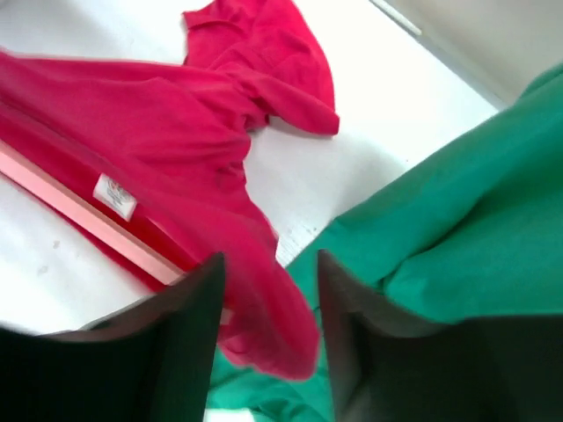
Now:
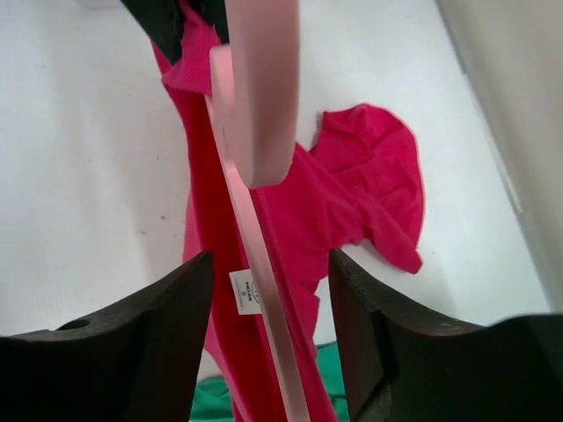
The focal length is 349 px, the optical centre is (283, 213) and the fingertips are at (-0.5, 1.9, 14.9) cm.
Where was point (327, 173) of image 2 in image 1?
[196, 69]
